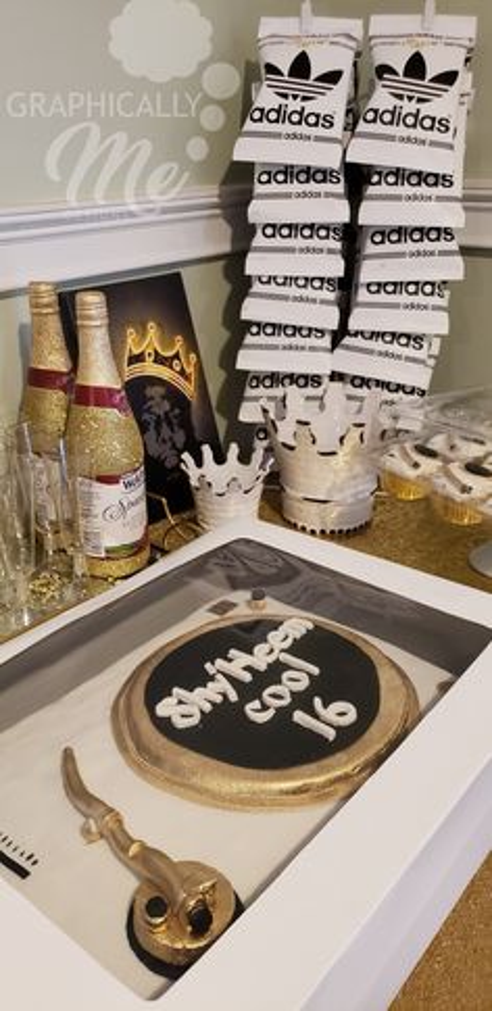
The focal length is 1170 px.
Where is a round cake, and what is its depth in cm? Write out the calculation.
Pixel: (263, 711)
Edge pixels: (113, 722), (415, 699)
Apparent span = √((415 − 113)² + (722 − 699)²) = 303 px
Real span ≈ 25.8 cm
Distance = focal length × real span / apparent span = 1170 × 25.8 / 303 = 99.6 cm
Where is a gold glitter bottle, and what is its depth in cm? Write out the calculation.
Pixel: (105, 451)
Edge pixels: (88, 292), (119, 576)
Apparent span = √((119 − 88)² + (576 − 292)²) = 286 px
Real span ≈ 29.4 cm
Distance = focal length × real span / apparent span = 1170 × 29.4 / 286 = 120.3 cm
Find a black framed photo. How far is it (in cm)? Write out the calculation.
Pixel: (157, 378)
Edge pixels: (134, 280), (188, 507)
Apparent span = √((188 − 134)² + (507 − 280)²) = 233 px
Real span ≈ 27.7 cm
Distance = focal length × real span / apparent span = 1170 × 27.7 / 233 = 139.1 cm
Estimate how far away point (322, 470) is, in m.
1.334
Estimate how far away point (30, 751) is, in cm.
96.7
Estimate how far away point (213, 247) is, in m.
1.455
